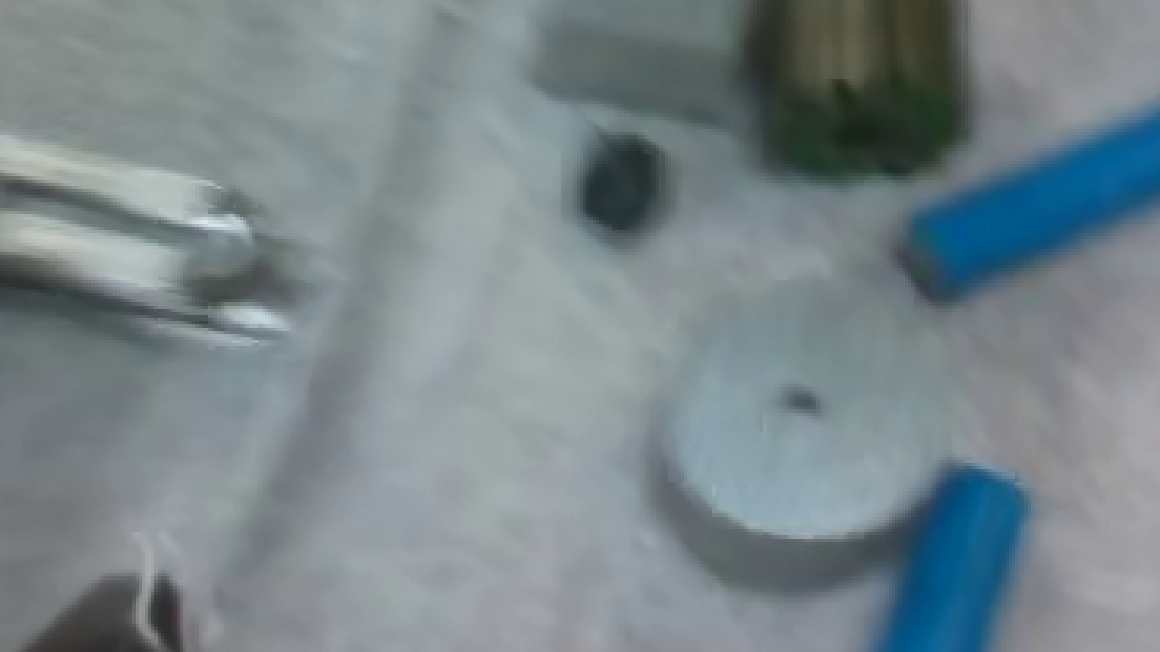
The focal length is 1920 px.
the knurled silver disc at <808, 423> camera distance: 31.5 centimeters.
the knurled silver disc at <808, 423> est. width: 4.7 centimeters.
